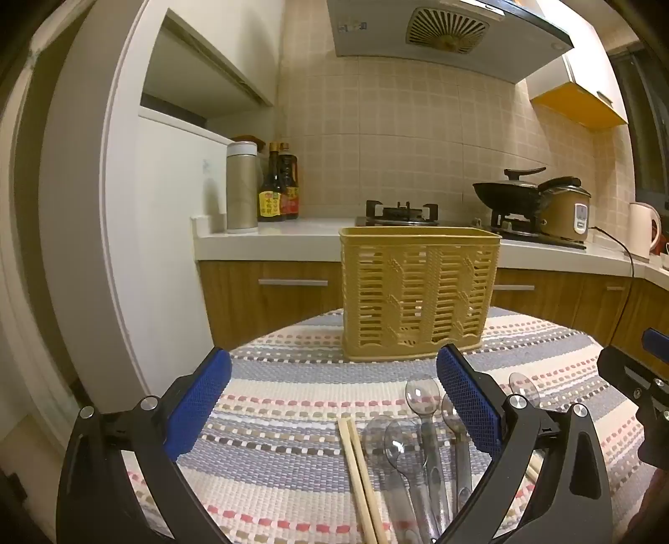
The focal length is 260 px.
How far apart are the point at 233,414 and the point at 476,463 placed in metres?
0.246

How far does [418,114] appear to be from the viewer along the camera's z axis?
0.892 meters

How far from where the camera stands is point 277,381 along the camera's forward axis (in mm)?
290

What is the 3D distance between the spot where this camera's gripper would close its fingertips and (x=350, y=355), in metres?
0.204

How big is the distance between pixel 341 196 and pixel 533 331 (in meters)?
0.866

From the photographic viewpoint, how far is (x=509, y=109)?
0.827 m

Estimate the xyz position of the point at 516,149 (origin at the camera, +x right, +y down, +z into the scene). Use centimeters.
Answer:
(87.3, -61.6, 89.0)

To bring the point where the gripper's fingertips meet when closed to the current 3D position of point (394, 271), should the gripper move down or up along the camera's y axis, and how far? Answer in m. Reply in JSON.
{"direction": "up", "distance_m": 0.042}

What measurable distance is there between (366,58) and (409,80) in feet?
0.708

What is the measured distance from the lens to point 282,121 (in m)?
0.927

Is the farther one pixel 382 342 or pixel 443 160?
pixel 443 160

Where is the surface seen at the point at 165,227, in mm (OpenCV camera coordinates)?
(-357, -106, 450)

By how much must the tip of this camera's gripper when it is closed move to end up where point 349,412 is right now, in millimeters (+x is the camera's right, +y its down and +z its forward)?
(15, 104, 110)

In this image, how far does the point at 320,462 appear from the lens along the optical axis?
0.598ft

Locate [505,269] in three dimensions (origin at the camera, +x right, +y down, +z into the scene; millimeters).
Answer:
(384, -20, 485)

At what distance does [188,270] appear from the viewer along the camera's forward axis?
1.816 ft

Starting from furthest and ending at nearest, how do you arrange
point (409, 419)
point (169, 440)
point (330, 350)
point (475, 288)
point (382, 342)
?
point (330, 350)
point (382, 342)
point (475, 288)
point (409, 419)
point (169, 440)

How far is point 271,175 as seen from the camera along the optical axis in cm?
85.1

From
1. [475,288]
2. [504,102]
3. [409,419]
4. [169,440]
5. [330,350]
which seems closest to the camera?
[169,440]

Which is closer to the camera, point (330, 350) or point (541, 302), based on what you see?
point (330, 350)

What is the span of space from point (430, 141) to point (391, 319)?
95.2 cm

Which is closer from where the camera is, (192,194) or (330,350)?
(330,350)

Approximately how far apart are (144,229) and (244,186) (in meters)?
0.280

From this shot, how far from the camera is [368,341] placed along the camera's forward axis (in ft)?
1.029

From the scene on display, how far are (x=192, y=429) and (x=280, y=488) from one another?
0.150 metres

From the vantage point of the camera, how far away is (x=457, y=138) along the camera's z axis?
91.0 centimetres

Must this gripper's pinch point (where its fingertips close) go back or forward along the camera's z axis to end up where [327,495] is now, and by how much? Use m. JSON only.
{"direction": "forward", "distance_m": 0.019}
